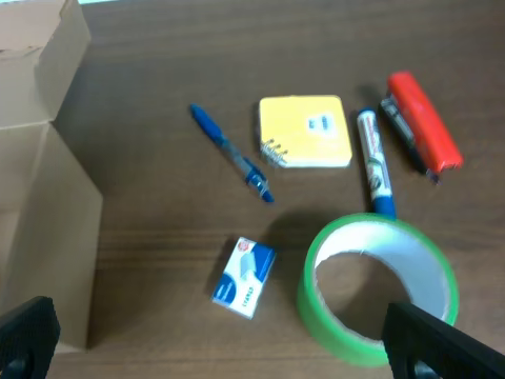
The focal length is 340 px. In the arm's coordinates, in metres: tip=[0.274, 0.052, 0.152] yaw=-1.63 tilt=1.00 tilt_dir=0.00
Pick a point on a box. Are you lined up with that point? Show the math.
Box: at (239, 287)
Where the gripper would land if it went straight down: (243, 369)
Offset right in the picture ≈ -0.001 m
Offset up in the picture ≈ 0.052 m
Picture right, in the arm's axes = (cos(yaw), sin(yaw)) = (cos(-1.63), sin(-1.63)) = (-0.059, -0.998)
Picture up, in the arm's axes = (-sin(yaw), cos(yaw)) = (0.998, -0.059)
Move = offset right * picture right + offset up * picture up = -0.001 * (-0.059, -0.998) + 0.052 * (0.998, -0.059) = (0.052, -0.002) m
New position = tip + move = (0.274, 0.052) + (0.052, -0.002) = (0.326, 0.050) m
Length of the move = sqrt(0.052^2 + (-0.002)^2) = 0.052 m
Lined up (within 0.02 m)? 0.052 >= 0.02, so no
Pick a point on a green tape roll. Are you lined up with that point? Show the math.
Green tape roll: at (388, 240)
Where the gripper would land if it went straight down: (243, 369)
Offset right in the picture ≈ 0.106 m
Offset up in the picture ≈ 0.078 m
Picture right, in the arm's axes = (cos(yaw), sin(yaw)) = (cos(-1.63), sin(-1.63)) = (-0.059, -0.998)
Picture up, in the arm's axes = (-sin(yaw), cos(yaw)) = (0.998, -0.059)
Move = offset right * picture right + offset up * picture up = 0.106 * (-0.059, -0.998) + 0.078 * (0.998, -0.059) = (0.072, -0.110) m
New position = tip + move = (0.274, 0.052) + (0.072, -0.110) = (0.346, -0.058) m
Length of the move = sqrt(0.072^2 + (-0.110)^2) = 0.131 m
Lined up (within 0.02 m)? 0.131 >= 0.02, so no
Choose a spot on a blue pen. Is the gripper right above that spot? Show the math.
Blue pen: at (256, 179)
Where the gripper would land if it went straight down: (243, 369)
Offset right in the picture ≈ 0.015 m
Offset up in the picture ≈ 0.150 m
Picture right, in the arm's axes = (cos(yaw), sin(yaw)) = (cos(-1.63), sin(-1.63)) = (-0.059, -0.998)
Picture up, in the arm's axes = (-sin(yaw), cos(yaw)) = (0.998, -0.059)
Move = offset right * picture right + offset up * picture up = 0.015 * (-0.059, -0.998) + 0.150 * (0.998, -0.059) = (0.149, -0.024) m
New position = tip + move = (0.274, 0.052) + (0.149, -0.024) = (0.423, 0.028) m
Length of the move = sqrt(0.149^2 + (-0.024)^2) = 0.151 m
Lined up (within 0.02 m)? 0.151 >= 0.02, so no
